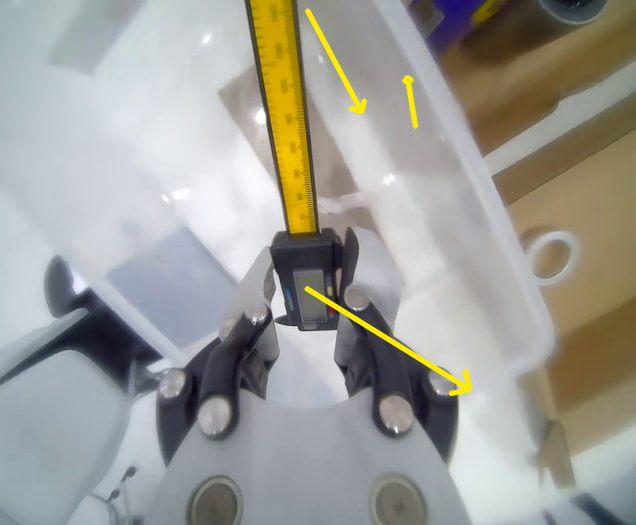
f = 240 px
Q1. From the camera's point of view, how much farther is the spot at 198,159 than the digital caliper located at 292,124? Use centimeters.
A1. 10.1

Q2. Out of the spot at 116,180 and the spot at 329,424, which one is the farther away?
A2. spot at 116,180

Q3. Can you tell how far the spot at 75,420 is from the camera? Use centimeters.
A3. 29.8

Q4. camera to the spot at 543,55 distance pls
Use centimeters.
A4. 15.1

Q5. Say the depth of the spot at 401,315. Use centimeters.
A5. 23.7

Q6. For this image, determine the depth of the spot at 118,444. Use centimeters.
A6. 35.2

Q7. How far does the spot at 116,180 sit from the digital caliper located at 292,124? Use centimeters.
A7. 19.8

